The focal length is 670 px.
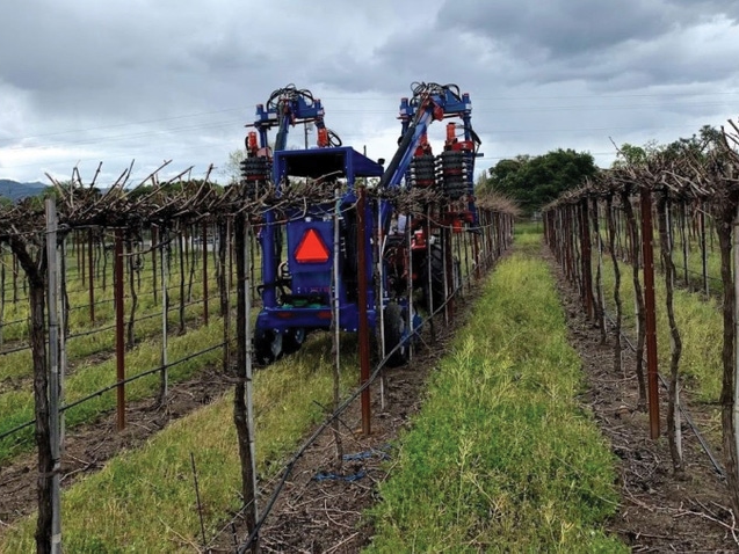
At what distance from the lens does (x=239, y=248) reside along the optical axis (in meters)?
3.59

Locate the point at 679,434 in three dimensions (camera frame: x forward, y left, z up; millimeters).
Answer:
(4375, -1996, -1014)

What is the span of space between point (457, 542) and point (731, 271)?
1890mm

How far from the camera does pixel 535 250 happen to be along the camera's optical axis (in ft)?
93.6

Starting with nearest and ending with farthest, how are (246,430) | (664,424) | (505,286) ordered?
1. (246,430)
2. (664,424)
3. (505,286)

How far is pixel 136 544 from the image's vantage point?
3483 mm

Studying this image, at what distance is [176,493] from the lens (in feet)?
13.7

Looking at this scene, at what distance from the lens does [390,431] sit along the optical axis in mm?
5549

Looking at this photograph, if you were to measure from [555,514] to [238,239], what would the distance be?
228 centimetres

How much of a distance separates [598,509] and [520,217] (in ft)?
155

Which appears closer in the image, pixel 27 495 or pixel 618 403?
pixel 27 495

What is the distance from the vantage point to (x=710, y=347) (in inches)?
288

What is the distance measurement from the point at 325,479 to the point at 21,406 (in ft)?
11.6

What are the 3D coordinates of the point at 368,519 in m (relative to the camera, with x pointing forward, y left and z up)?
(3.85, 0.01, -1.40)

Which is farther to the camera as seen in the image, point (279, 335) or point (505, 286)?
point (505, 286)

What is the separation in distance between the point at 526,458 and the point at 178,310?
30.7ft

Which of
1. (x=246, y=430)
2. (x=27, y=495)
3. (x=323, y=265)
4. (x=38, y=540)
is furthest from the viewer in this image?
(x=323, y=265)

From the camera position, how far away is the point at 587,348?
838 cm

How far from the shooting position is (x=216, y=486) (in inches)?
167

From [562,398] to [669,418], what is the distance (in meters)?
1.32

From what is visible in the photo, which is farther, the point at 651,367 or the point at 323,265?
the point at 323,265

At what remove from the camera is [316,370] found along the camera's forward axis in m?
7.49

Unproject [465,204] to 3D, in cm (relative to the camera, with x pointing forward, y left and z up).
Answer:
(1110, -159, 120)
